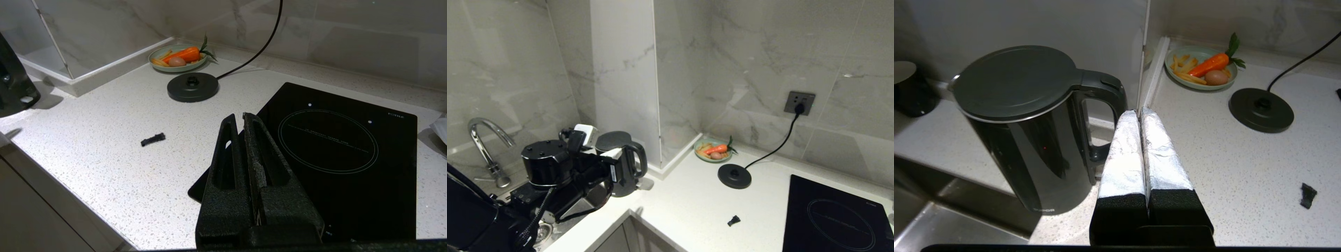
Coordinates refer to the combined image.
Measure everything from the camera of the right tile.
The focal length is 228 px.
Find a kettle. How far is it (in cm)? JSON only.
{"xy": [1027, 133], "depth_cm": 22.5}
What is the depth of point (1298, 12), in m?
0.566
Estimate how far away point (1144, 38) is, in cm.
31.0
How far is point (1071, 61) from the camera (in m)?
0.265
